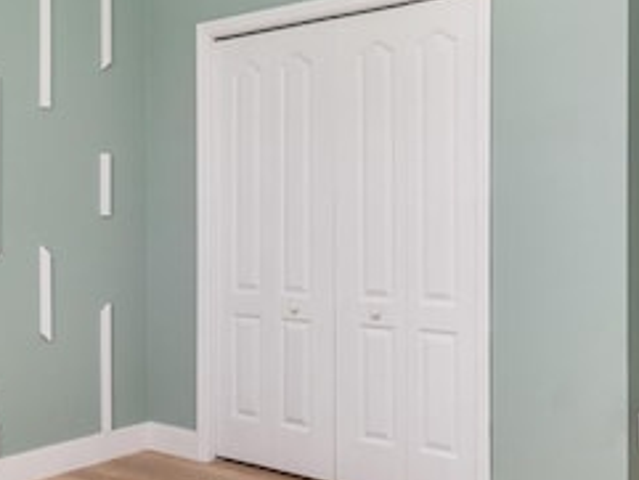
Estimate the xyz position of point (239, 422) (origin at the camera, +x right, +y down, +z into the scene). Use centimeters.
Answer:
(-34, 86, 372)

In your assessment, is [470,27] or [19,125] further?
[19,125]

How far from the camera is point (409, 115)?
3030 mm

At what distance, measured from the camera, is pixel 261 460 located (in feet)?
12.0

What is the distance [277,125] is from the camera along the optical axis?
3539 millimetres

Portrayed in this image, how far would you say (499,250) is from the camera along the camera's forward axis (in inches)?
108

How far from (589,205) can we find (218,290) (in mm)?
1951

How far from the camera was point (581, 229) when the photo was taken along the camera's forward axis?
2513mm

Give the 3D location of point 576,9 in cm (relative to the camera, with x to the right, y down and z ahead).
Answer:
(90, -81, 250)

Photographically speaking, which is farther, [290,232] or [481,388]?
[290,232]

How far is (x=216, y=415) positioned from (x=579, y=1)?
8.28 feet

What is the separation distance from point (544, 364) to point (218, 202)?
6.02ft

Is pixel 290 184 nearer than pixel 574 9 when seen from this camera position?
No

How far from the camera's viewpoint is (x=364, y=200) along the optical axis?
3.19 m

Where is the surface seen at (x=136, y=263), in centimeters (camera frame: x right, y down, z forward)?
(-88, 11, 406)

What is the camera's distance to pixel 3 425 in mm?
3555

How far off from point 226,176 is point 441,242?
1.27 m

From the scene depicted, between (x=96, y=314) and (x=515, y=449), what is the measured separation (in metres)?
2.16

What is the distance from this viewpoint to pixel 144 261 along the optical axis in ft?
13.4

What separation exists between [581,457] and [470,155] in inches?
45.9

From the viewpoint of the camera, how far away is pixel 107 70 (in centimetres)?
391
